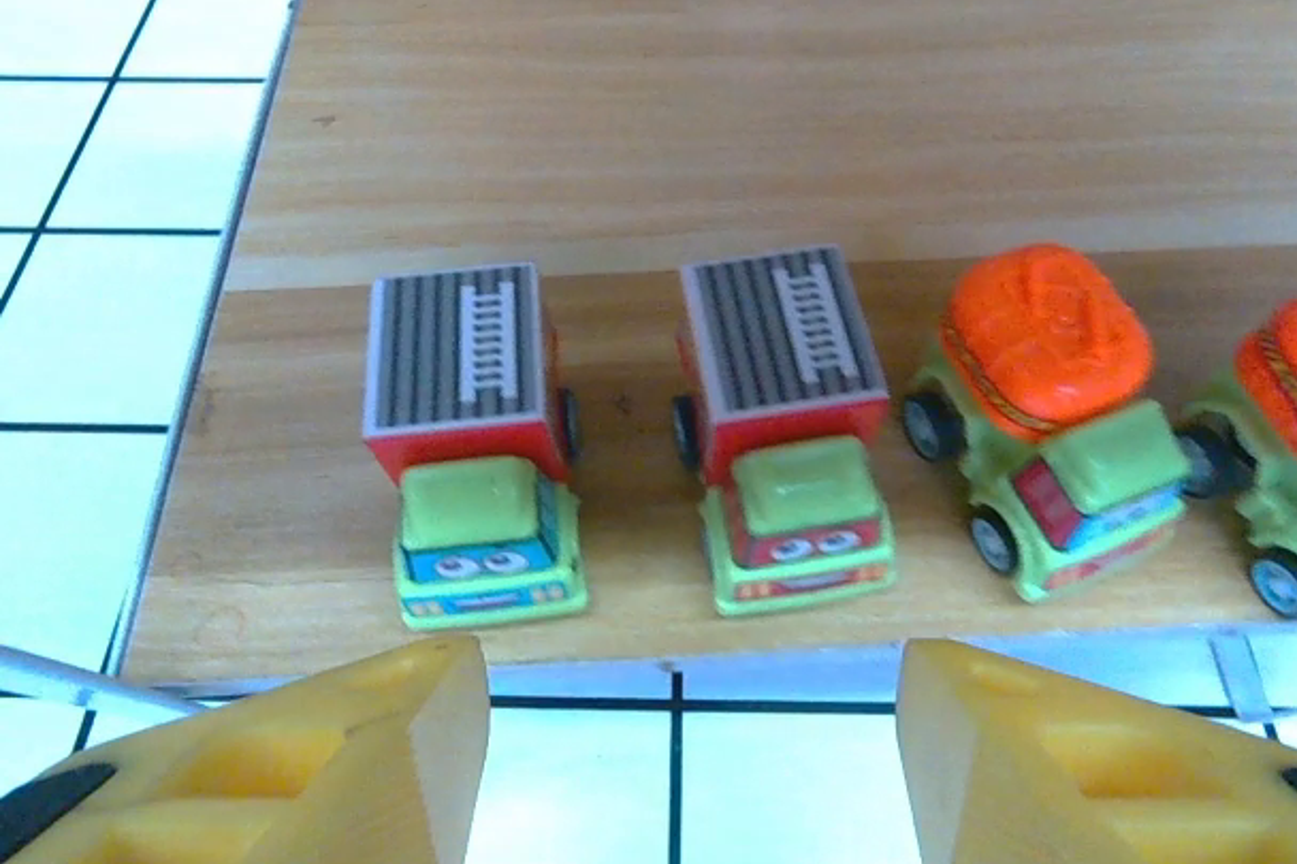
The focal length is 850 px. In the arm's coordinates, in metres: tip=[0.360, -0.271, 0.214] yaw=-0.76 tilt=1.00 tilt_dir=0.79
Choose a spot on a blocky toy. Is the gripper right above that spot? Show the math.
Blocky toy: pixel (1035, 368)
Going straight down, the gripper lands at: (665, 803)
Error right in the picture ~ 0.052 m
Error up in the picture ~ 0.045 m
Picture right, in the arm's axes = (cos(yaw), sin(yaw)) = (cos(-0.76), sin(-0.76)) = (0.725, -0.689)
Picture up, in the arm's axes = (-sin(yaw), cos(yaw)) = (0.689, 0.725)
Move = error right * picture right + error up * picture up = 0.052 * (0.725, -0.689) + 0.045 * (0.689, 0.725) = (0.069, -0.003) m
Target = tip + move = (0.360, -0.271) + (0.069, -0.003) = (0.429, -0.274) m
Length of the move = sqrt(0.069**2 + (-0.003)**2) = 0.069 m
Lined up (within 0.02 m)? 0.069 >= 0.02, so no
